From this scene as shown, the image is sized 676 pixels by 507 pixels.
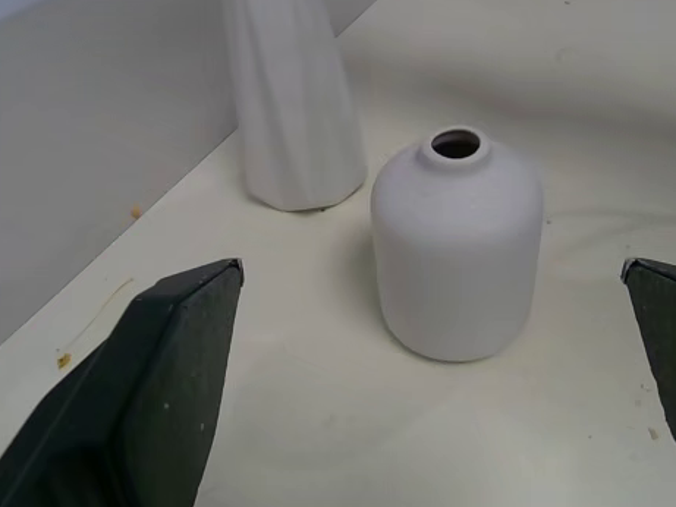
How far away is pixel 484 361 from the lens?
0.836 feet

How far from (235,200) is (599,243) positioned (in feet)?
0.704

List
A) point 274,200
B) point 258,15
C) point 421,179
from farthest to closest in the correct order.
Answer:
point 274,200, point 258,15, point 421,179

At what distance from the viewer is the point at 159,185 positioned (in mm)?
387

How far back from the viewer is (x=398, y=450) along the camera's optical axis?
23.2 centimetres

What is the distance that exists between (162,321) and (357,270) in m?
0.234

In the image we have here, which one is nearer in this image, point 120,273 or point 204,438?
point 204,438

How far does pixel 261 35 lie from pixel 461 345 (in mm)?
171

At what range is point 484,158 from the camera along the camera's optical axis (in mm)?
205

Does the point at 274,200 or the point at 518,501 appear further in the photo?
the point at 274,200

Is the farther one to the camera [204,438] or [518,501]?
[518,501]

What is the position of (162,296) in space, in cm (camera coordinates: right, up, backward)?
(-2.4, -0.6, -8.0)

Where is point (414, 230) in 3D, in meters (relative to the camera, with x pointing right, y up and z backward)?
(0.028, 0.008, -0.209)

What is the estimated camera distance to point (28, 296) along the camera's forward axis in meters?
0.328

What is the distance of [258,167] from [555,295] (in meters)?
0.173

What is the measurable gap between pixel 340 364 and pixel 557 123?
23.0cm

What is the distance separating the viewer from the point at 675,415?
8.6cm

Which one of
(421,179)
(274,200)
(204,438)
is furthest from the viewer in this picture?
(274,200)

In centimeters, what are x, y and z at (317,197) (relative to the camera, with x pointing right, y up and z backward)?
(-1.1, 3.2, -33.4)

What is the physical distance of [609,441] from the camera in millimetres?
220

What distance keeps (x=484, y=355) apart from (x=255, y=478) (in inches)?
4.24

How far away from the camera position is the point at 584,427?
0.742 ft

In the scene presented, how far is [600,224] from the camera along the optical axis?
0.304 metres
